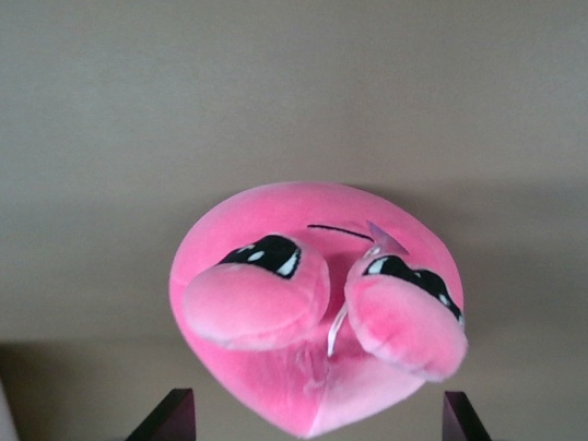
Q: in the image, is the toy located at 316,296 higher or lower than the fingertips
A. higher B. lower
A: A.
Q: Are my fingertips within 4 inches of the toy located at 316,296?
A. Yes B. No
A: A.
